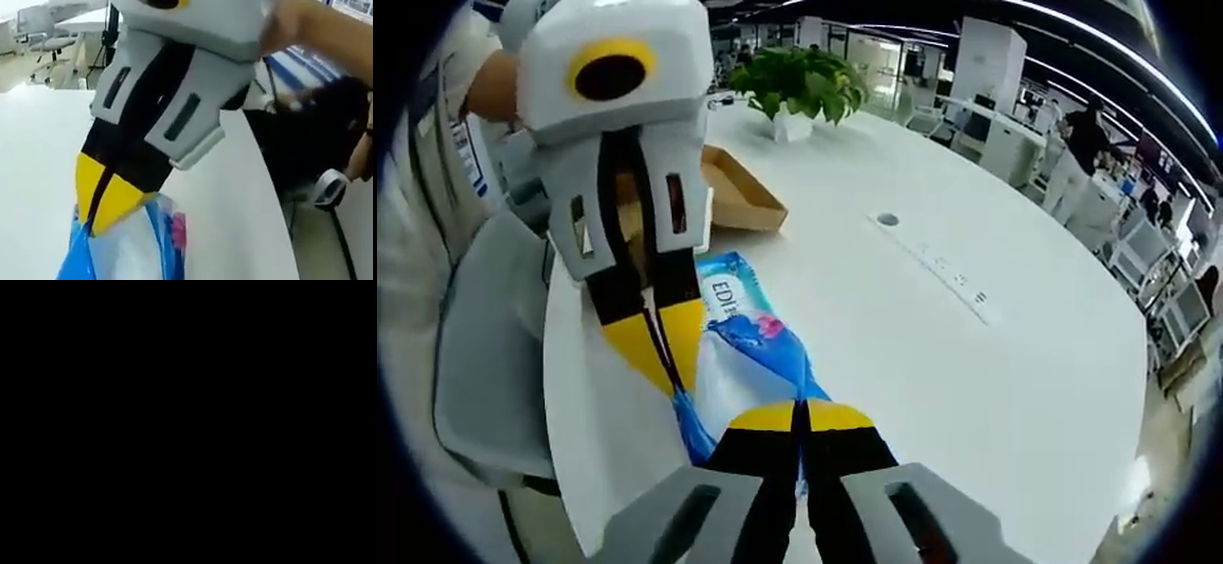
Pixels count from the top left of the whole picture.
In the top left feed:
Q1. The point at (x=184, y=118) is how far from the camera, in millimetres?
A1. 113 millimetres

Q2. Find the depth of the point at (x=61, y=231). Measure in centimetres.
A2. 24.6 centimetres

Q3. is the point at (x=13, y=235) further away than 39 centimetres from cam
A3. nope

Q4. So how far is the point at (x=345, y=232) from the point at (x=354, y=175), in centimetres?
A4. 75.7 centimetres

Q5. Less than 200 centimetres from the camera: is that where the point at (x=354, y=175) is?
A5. yep

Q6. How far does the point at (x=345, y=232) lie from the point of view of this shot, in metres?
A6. 1.213 metres

